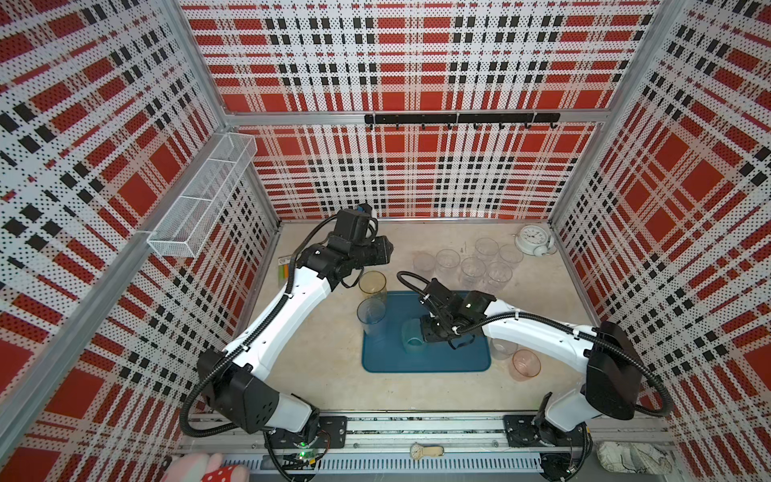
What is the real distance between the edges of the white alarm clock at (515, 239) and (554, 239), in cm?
13.9
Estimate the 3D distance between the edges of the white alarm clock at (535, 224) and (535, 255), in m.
0.13
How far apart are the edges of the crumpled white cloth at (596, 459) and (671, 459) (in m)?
0.17
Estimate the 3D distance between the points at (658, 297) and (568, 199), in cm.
48.9
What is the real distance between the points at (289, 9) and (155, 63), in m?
0.34
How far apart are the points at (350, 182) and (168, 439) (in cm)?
91.1
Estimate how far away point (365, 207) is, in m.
0.69
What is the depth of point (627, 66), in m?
0.82
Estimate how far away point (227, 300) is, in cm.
95.1
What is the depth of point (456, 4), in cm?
71.2
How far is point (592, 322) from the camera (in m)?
0.99
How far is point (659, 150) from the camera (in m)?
0.76
